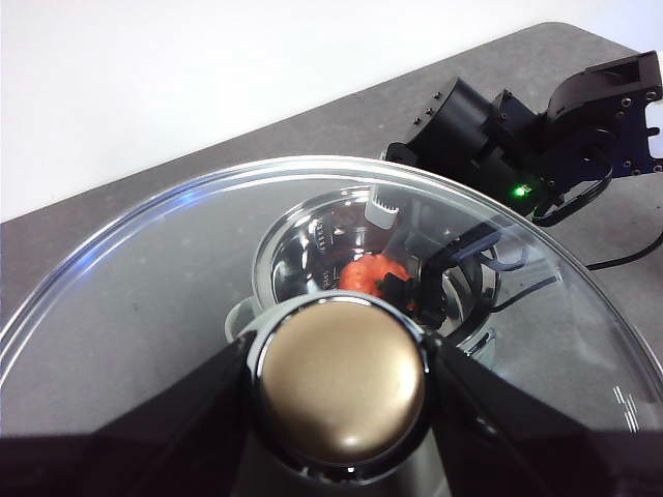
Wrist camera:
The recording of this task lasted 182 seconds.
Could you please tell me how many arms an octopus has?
Eight arms.
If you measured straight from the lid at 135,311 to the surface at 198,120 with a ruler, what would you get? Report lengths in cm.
Around 70.9 centimeters
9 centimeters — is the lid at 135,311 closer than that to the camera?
Nope
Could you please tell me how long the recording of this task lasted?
The recording lasted 182 seconds.
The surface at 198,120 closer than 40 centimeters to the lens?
Nope
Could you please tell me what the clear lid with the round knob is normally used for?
It is normally used to cover cookware while food is cooking.
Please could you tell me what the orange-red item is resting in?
In a shiny metal pot.
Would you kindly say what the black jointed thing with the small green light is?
It is part of a robot arm.
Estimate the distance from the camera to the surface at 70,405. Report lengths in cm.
Around 16.9 centimeters
